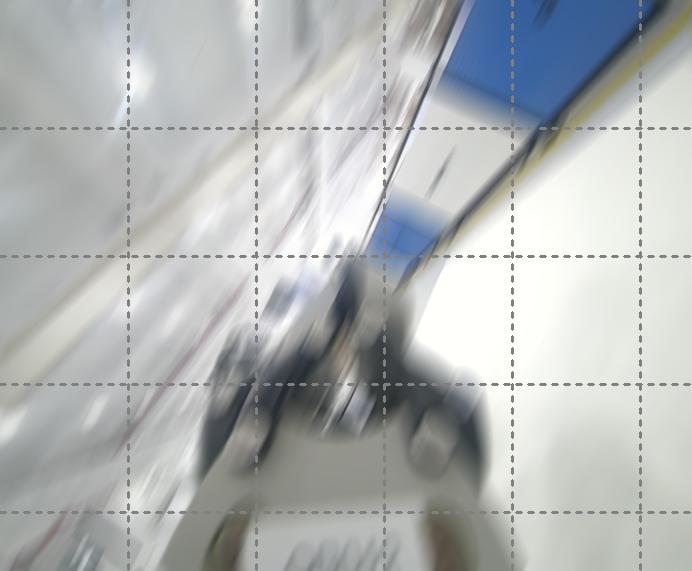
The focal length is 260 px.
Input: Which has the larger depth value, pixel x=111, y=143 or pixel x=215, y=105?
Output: pixel x=215, y=105
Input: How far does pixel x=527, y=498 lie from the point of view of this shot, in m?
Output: about 0.18 m
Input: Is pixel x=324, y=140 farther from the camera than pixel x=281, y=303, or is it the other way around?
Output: pixel x=324, y=140
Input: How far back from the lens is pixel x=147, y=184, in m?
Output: about 3.44 m
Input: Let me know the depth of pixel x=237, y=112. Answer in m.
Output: about 4.13 m
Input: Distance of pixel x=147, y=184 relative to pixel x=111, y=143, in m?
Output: about 0.63 m
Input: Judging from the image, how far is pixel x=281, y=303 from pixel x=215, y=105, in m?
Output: about 3.40 m
